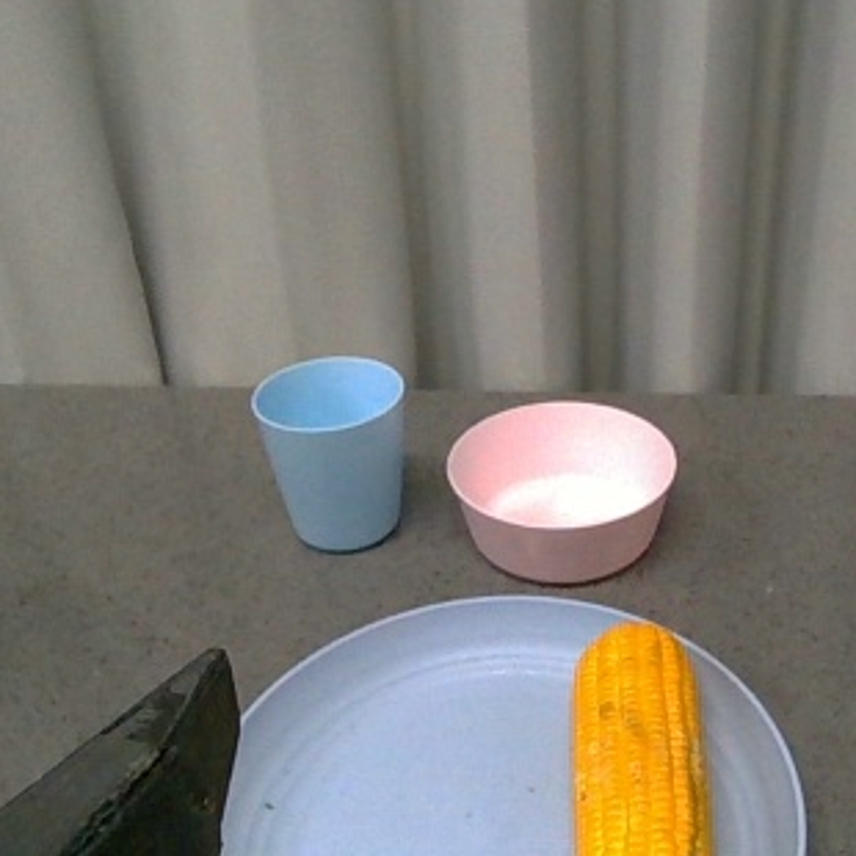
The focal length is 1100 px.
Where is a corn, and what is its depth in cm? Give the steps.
Pixel: (644, 851)
Edge pixels: (575, 826), (710, 819)
Size in the image = sqrt((710 - 575)^2 + (826 - 819)^2) = 135 px
True size: about 4.6 cm
Depth = focal length * true size / size in the image = 1100 * 4.6 / 135 = 37.5 cm
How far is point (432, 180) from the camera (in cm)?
69.4
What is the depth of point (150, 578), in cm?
56.9
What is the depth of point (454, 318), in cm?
74.0
